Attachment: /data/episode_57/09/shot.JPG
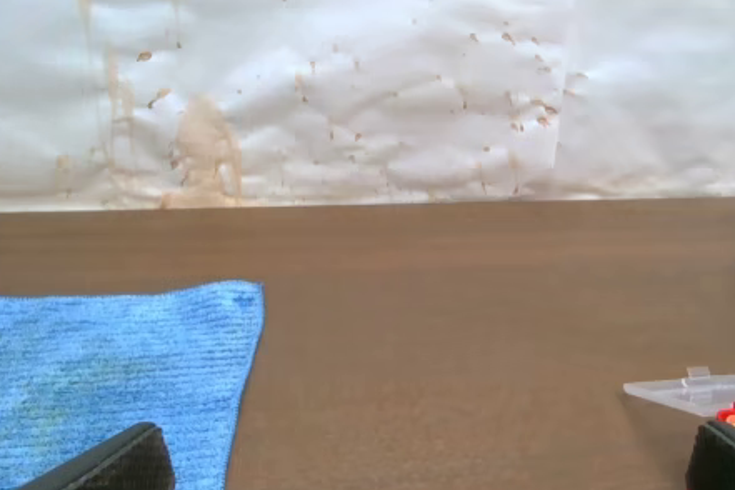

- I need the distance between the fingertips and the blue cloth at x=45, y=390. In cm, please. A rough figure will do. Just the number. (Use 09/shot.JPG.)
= 34
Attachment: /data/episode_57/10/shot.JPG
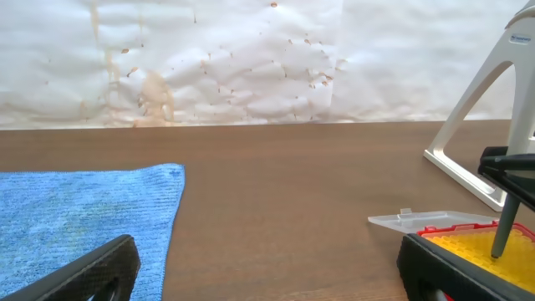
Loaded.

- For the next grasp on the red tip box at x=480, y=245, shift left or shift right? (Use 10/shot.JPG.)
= right
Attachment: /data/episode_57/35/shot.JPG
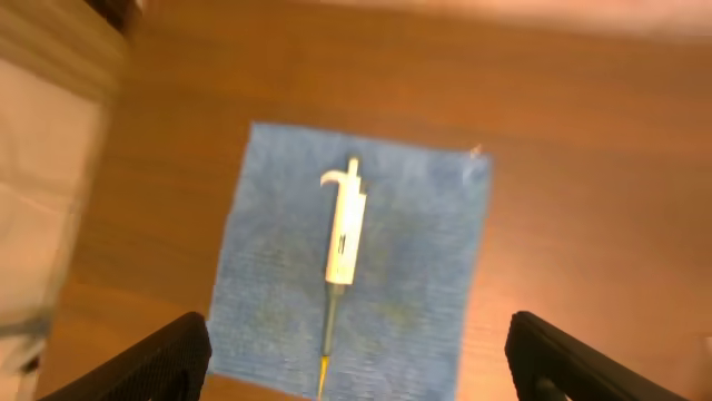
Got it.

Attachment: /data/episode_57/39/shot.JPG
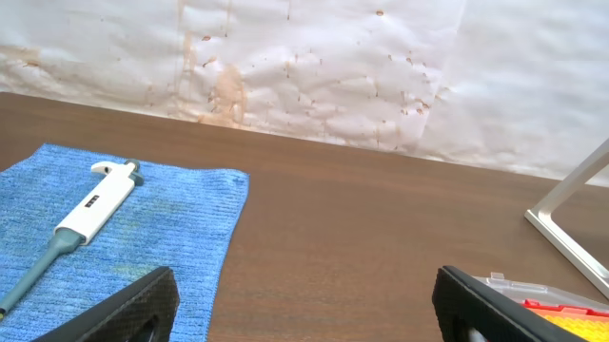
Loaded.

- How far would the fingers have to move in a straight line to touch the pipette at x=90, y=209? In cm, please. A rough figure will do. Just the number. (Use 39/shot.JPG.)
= 31
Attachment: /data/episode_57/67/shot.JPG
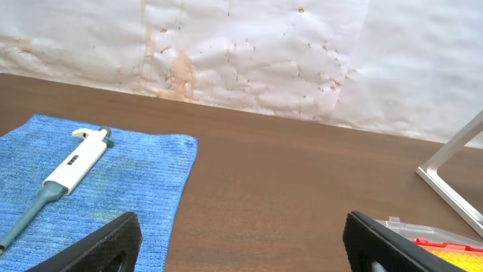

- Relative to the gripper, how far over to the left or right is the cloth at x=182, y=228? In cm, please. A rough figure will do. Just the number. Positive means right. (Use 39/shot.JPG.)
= -14
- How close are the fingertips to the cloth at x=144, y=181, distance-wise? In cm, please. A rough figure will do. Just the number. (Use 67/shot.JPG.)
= 28
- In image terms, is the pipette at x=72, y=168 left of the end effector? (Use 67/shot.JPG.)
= Yes
